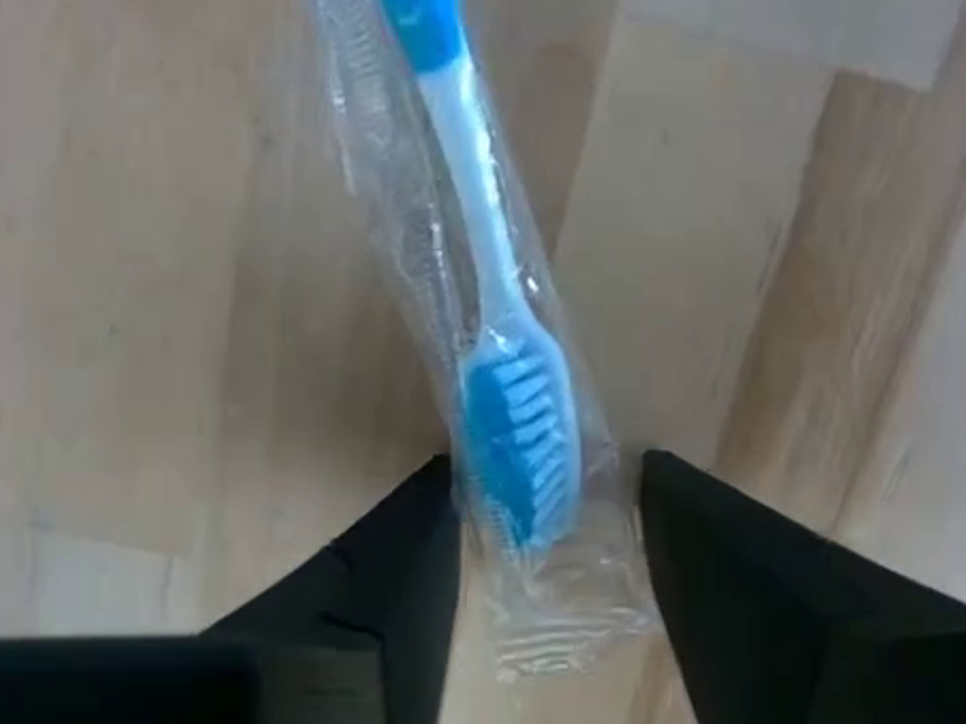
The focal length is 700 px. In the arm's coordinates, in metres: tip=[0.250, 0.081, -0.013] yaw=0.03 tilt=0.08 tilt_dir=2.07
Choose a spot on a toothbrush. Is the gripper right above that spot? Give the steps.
Toothbrush: at (523, 442)
Going straight down, the gripper lands at: (564, 490)
Error right in the image ≈ -0.007 m
Error up in the image ≈ 0.015 m
Image right, in the arm's axes = (cos(yaw), sin(yaw)) = (cos(0.03), sin(0.03)) = (1.000, 0.030)
Image up, in the arm's axes = (-sin(yaw), cos(yaw)) = (-0.030, 1.000)
Move = error right × image right + error up × image up = -0.007 × (1.000, 0.030) + 0.015 × (-0.030, 1.000) = (-0.007, 0.015) m
New position = tip + move = (0.250, 0.081) + (-0.007, 0.015) = (0.243, 0.096) m
Distance to move = √((-0.007)² + 0.015²) = 0.017 m
Lined up (within 0.02 m)? 0.017 < 0.02, so yes
